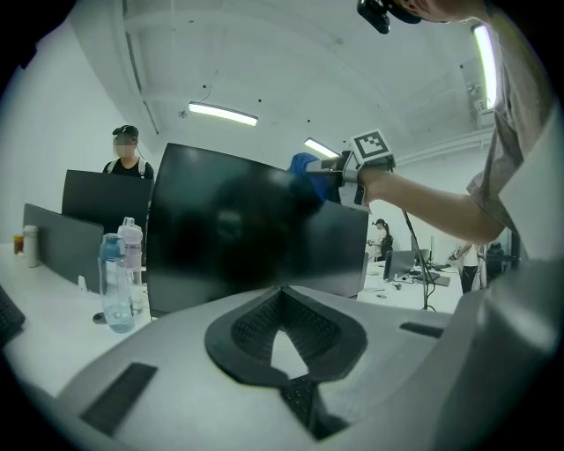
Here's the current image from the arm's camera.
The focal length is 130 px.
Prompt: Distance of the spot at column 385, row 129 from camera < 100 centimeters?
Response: no

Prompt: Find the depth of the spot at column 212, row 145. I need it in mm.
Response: ~2957 millimeters

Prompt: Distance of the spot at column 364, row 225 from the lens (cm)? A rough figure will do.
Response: ~42 centimeters

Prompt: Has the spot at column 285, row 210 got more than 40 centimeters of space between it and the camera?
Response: no

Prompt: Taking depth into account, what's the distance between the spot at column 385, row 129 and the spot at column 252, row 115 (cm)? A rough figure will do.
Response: ~279 centimeters

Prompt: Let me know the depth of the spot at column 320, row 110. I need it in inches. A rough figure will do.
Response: ~84 inches

